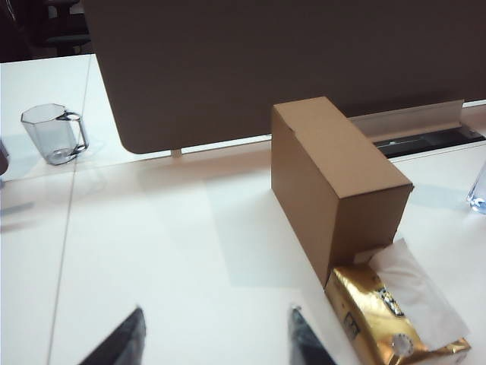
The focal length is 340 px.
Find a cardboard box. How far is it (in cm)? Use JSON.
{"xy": [342, 194], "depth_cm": 37.6}
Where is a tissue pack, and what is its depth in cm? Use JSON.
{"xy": [383, 338], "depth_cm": 37.0}
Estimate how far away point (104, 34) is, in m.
0.542
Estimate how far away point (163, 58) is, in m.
0.590
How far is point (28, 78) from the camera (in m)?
1.065
